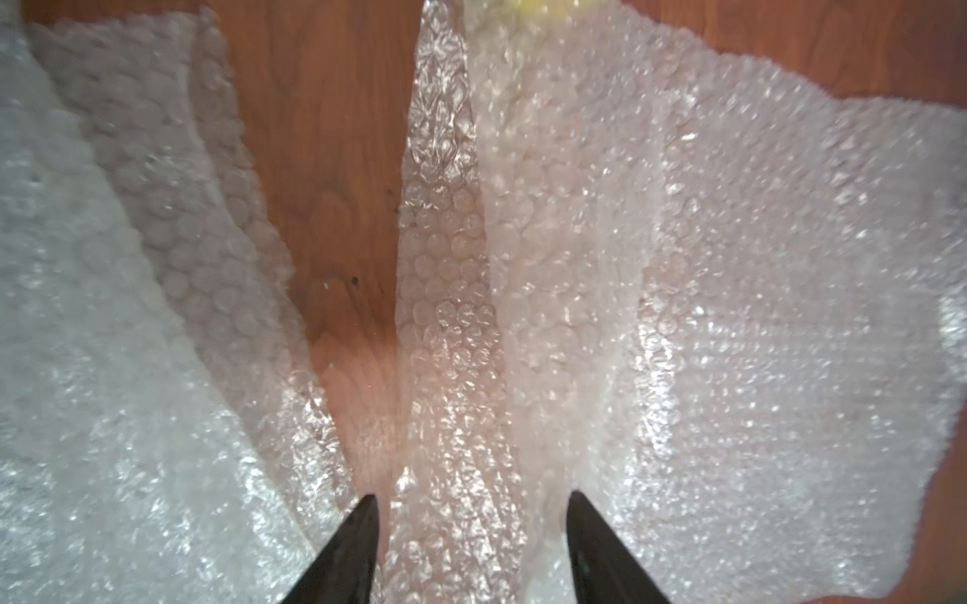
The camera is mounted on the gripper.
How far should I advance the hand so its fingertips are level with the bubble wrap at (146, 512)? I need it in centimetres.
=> 2.4 cm
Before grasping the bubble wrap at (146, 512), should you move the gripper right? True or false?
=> false
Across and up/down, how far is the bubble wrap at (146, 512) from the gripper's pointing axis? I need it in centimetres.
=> left: 13.3 cm, then down: 4.1 cm
